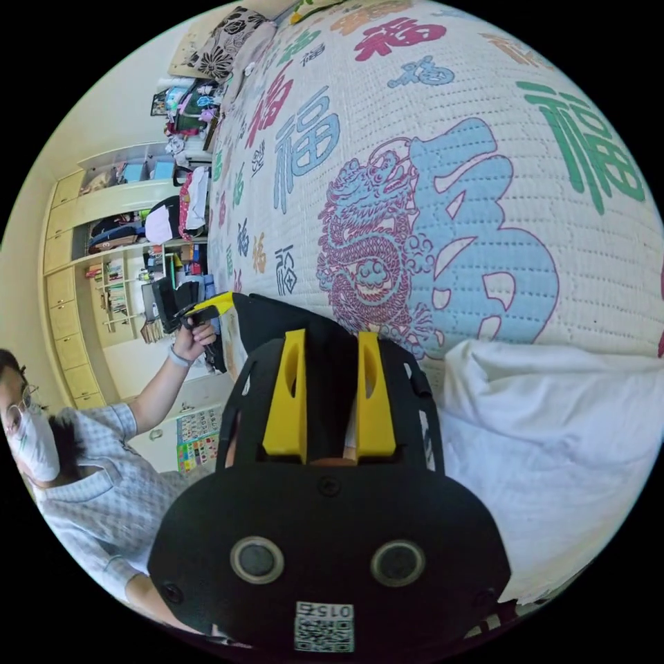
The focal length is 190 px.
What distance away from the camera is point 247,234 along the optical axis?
27.3 cm

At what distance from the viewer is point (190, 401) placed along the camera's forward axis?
6.313 ft

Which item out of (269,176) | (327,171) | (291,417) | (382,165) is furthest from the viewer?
(269,176)

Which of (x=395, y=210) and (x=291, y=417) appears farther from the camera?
(x=395, y=210)

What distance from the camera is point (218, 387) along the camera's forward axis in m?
2.271

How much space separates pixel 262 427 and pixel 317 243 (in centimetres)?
14.2

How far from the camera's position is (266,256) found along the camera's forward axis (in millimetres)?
229

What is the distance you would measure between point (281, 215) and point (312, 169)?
0.065m

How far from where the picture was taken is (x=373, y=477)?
4.7 cm

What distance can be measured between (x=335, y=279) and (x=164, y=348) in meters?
2.900

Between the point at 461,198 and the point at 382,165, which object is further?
the point at 382,165

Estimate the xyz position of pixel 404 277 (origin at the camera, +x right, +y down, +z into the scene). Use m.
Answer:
(0.040, -0.035, 0.104)

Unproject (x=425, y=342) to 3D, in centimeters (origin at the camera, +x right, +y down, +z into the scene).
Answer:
(5.2, 0.2, 10.3)

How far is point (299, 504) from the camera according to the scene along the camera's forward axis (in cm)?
4.0

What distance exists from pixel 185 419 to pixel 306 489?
234.2 cm

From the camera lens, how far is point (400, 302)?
0.109 m

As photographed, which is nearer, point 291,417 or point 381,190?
point 291,417

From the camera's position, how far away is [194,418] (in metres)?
1.622

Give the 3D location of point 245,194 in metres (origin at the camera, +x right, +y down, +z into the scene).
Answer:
(-0.152, -0.245, 0.260)

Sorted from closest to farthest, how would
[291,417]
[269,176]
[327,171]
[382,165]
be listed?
1. [291,417]
2. [382,165]
3. [327,171]
4. [269,176]

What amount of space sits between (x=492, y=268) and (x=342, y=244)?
0.099 meters

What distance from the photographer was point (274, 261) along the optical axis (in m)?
0.213

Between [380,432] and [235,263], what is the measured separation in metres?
0.410
